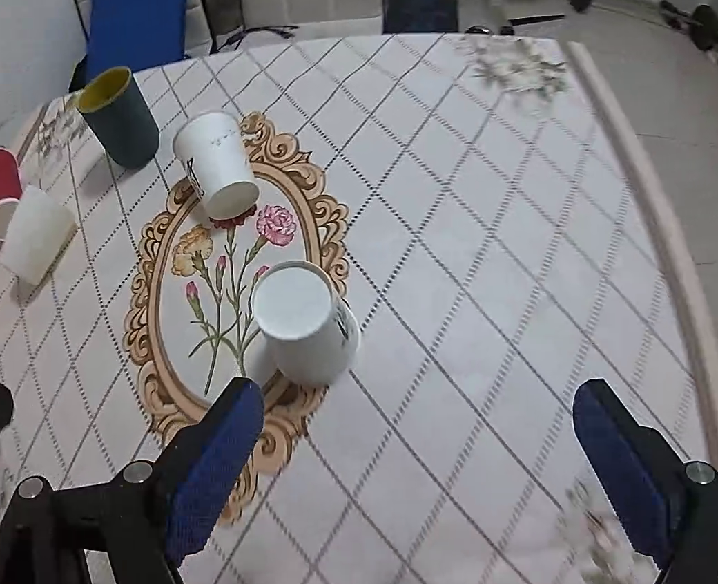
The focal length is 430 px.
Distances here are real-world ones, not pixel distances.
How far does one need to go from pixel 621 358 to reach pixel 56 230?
0.565m

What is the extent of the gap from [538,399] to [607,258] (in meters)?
0.152

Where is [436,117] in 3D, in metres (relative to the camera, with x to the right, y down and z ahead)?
(0.080, -0.187, 0.423)

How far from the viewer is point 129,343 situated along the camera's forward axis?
1.132ft

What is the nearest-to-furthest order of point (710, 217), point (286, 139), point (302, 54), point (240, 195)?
point (240, 195)
point (286, 139)
point (302, 54)
point (710, 217)

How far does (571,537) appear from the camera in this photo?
0.250 metres

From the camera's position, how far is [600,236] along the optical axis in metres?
0.351

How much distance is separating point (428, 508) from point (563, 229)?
27.0 centimetres

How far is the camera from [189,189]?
0.408 meters

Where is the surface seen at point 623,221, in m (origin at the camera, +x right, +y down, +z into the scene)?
(0.259, -0.068, 0.356)

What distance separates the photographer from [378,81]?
0.453m

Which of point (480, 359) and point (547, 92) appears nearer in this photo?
point (480, 359)

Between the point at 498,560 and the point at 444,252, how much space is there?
25.5cm

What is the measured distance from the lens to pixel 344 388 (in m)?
0.317

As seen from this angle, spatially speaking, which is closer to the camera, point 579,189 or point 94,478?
point 94,478

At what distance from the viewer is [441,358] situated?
12.61 inches

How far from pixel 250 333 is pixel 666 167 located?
5.444 ft

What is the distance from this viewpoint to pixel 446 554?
0.847ft

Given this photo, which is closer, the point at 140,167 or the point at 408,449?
the point at 408,449

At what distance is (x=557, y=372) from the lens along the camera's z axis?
30.6cm

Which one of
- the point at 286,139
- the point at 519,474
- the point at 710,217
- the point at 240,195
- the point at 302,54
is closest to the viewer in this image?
the point at 519,474

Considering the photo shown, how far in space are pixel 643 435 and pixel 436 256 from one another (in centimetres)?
29.1

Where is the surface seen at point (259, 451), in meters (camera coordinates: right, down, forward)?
(-0.078, 0.121, 0.301)
